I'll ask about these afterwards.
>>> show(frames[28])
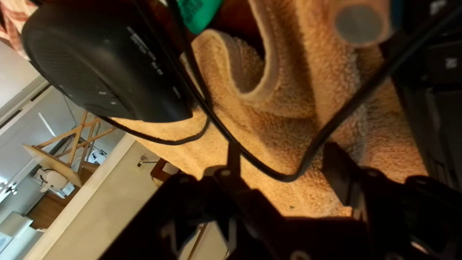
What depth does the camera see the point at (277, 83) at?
4.7 inches
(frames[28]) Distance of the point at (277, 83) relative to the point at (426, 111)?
2.9 inches
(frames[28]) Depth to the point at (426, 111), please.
4.9 inches
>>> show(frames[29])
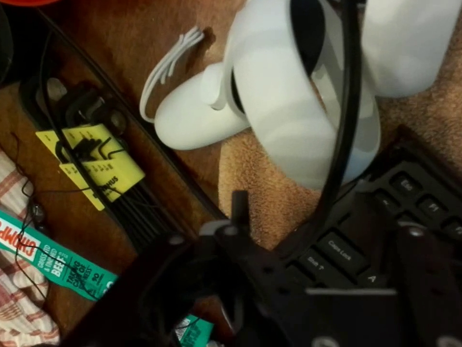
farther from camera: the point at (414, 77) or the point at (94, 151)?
the point at (94, 151)
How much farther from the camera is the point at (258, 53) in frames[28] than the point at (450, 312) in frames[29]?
2.8 inches
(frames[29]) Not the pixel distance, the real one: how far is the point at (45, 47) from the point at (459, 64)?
9.8 inches
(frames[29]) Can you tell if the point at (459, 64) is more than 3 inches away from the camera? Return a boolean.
true
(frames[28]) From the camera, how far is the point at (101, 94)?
7.5 inches
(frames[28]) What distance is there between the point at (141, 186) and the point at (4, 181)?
59.5 inches
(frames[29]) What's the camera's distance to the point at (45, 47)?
9.3 inches
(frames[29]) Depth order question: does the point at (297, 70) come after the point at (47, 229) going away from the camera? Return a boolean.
false
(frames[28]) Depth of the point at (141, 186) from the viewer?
89.6 inches
